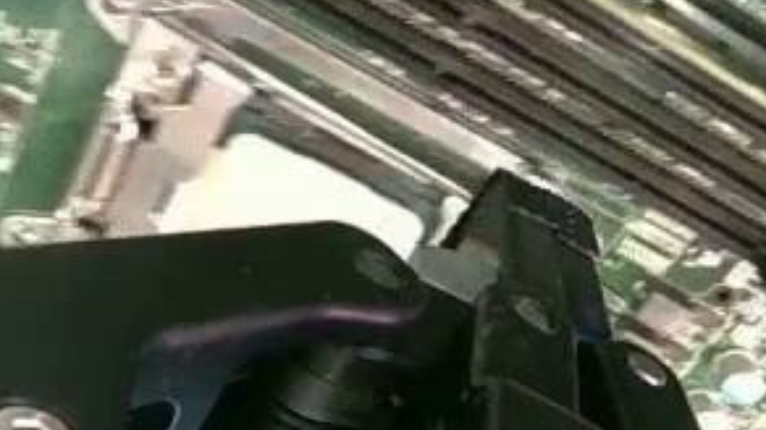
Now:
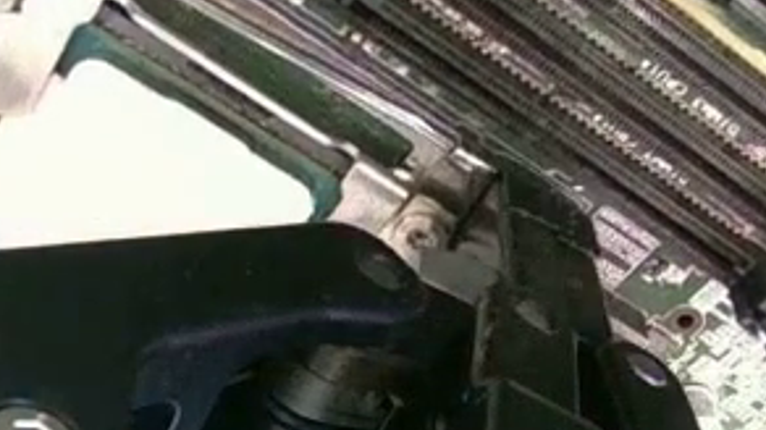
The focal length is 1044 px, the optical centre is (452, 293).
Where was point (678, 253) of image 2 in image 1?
[712, 241]
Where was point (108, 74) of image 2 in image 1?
[256, 143]
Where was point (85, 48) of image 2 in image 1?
[237, 125]
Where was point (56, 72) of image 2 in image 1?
[215, 145]
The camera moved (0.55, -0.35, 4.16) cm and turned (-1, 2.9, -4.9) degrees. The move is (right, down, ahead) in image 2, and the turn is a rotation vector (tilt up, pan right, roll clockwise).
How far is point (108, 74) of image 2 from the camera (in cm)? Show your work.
Same point in image 1: (256, 143)
Lens distortion: small
Without the rotation = (256, 143) rotated by (1, -2.9, 4.9) degrees = (215, 104)
Disparity in x = 215 - 108 = 107 px
Pixels from centre = 215 - 452 = -237 px
Depth = (focal length * move right - pixels from centre * move ahead) / disparity = (1044 * 0.55 - (-237) * 4.16) / 107 = (574.2 - (-985.92)) / 107 = 1560.12 / 107 = 14.6 cm
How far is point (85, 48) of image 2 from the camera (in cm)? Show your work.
Same point in image 1: (237, 125)
Lens distortion: small
Without the rotation = (237, 125) rotated by (1, -2.9, 4.9) degrees = (197, 84)
Disparity in x = 197 - 85 = 112 px
Pixels from centre = 197 - 452 = -255 px
Depth = (focal length * move right - pixels from centre * move ahead) / disparity = (1044 * 0.55 - (-255) * 4.16) / 112 = (574.2 - (-1060.8)) / 112 = 1635 / 112 = 14.6 cm
